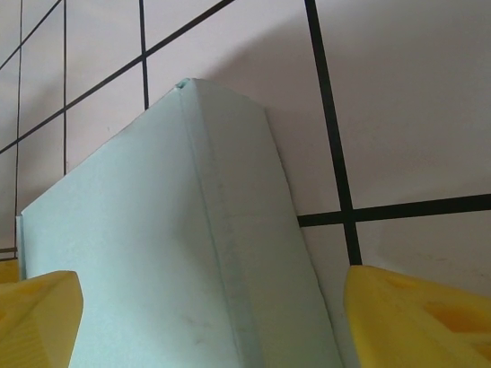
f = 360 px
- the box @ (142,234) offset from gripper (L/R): left by 2.3 cm
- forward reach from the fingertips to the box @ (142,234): 2.9 cm
